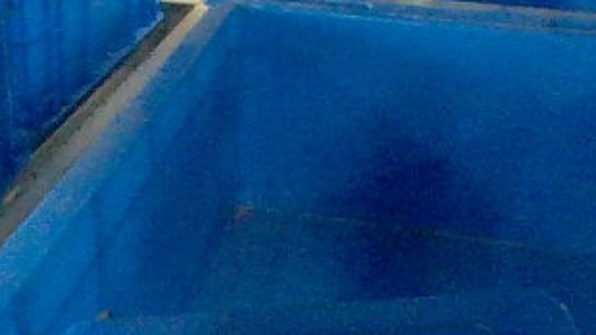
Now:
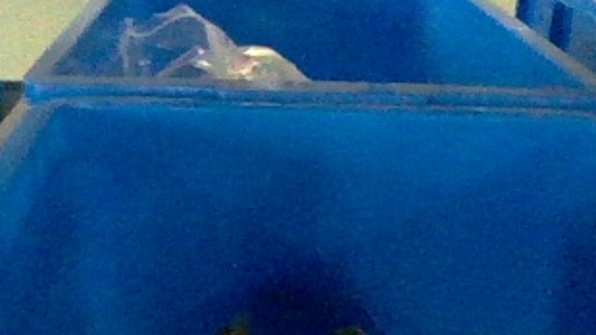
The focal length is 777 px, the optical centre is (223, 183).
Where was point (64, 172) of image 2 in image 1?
[234, 60]
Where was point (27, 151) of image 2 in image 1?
[212, 34]
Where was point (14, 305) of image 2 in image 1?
[193, 150]
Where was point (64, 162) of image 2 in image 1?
[234, 52]
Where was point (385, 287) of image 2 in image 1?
[497, 186]
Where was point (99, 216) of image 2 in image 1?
[257, 102]
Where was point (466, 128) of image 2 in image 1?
[584, 47]
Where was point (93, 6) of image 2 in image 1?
out of view
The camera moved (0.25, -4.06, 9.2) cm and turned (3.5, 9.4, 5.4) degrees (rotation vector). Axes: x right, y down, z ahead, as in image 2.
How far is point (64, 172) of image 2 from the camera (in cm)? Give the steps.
Match in image 1: (234, 60)
Lens distortion: small
With the camera's turn undone = (234, 60) rotated by (-3.5, -9.4, -5.4) degrees = (97, 113)
Disparity in y = 113 - 172 = -59 px
Pixels from centre = 113 - 183 = -70 px
Depth = (focal length * move down - pixels from centre * move ahead) / disparity = (777 * (-4.06) - (-70) * 9.2) / (-59) = (-3154.62 - (-644)) / (-59) = -2510.62 / (-59) = 42.6 cm
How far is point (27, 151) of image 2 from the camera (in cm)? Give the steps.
Match in image 1: (212, 34)
Lens distortion: small
With the camera's turn undone = (212, 34) rotated by (-3.5, -9.4, -5.4) degrees = (72, 88)
Disparity in y = 88 - 151 = -63 px
Pixels from centre = 88 - 183 = -95 px
Depth = (focal length * move down - pixels from centre * move ahead) / disparity = (777 * (-4.06) - (-95) * 9.2) / (-63) = (-3154.62 - (-874)) / (-63) = -2280.62 / (-63) = 36.2 cm
